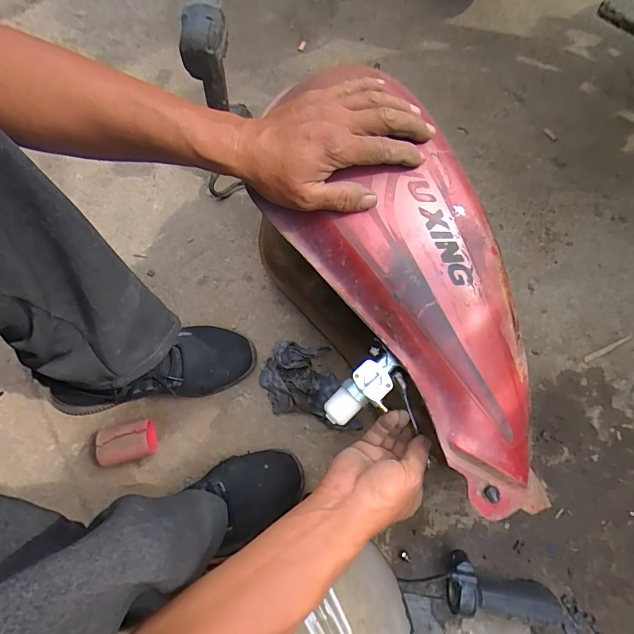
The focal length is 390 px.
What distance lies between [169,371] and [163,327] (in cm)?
8.6

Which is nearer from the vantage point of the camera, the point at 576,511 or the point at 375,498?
the point at 375,498

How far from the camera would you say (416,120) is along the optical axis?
369 mm

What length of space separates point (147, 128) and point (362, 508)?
0.375 m

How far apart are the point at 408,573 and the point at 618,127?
93.6 cm

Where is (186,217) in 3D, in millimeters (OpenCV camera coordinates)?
(-243, -184, 727)

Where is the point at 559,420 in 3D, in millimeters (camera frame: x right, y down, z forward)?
(368, 157, 594)

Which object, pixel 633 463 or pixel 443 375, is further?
pixel 633 463

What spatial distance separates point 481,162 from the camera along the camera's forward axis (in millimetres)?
824

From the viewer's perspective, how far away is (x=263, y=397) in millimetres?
608

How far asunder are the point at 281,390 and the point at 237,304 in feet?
0.562

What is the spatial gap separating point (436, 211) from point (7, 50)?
373 millimetres

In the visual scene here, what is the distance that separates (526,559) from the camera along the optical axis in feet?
1.738

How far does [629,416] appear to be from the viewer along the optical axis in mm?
591

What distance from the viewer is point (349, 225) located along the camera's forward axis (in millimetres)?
366

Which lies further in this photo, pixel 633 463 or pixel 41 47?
pixel 633 463

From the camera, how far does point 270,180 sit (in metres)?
0.344

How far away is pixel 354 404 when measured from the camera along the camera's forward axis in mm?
394

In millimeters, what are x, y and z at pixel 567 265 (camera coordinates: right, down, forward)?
(444, -91, 693)

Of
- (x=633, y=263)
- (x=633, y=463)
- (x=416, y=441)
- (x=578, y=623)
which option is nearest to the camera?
(x=416, y=441)

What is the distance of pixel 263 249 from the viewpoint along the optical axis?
0.627m

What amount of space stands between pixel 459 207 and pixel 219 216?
1.601ft

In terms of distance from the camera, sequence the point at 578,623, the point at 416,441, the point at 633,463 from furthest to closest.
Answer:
the point at 633,463 > the point at 578,623 > the point at 416,441
